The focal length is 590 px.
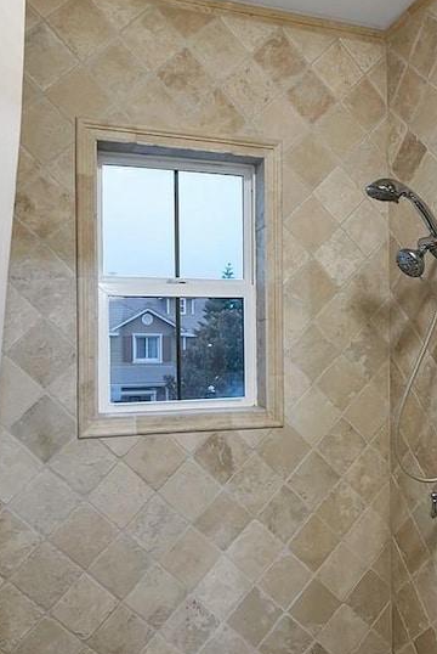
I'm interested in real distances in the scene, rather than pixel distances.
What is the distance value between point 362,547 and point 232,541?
1.44 feet

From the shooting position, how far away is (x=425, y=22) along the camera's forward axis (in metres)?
1.76

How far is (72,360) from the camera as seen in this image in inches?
65.2

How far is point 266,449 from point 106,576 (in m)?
0.58

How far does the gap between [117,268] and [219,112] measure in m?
0.56

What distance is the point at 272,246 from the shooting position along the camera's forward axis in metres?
1.83

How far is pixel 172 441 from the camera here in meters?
1.72

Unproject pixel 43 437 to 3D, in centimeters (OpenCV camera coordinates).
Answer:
(-47, 30, 163)

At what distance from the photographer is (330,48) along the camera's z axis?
1.91 metres

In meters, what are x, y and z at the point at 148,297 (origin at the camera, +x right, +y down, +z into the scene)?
(-0.21, -0.09, 1.85)

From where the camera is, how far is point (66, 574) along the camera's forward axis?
1.63 meters

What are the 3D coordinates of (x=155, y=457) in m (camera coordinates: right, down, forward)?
(-0.18, 0.38, 1.71)

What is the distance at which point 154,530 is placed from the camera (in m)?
1.70

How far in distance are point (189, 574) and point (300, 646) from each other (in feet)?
1.41

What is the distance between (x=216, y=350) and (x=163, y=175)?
1.91 ft

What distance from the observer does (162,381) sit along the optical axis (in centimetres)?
186

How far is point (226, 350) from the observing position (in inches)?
75.7

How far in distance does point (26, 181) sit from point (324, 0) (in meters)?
1.04
